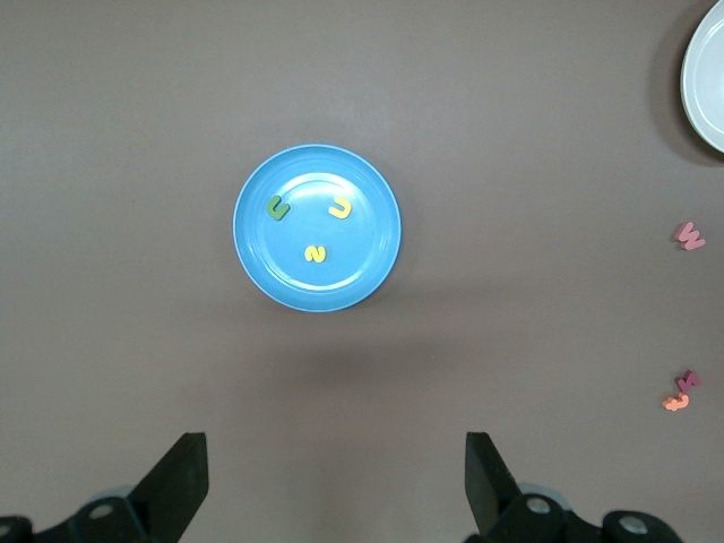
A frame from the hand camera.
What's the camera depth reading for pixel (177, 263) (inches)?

Around 21.4 inches.

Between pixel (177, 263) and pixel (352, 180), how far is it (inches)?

About 9.5 inches, straight-line.

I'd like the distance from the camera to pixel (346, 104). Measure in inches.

Maybe 20.3 inches.

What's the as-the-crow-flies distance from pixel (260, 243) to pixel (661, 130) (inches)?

roughly 19.8 inches

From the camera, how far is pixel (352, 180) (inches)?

I'd estimate 20.5 inches.

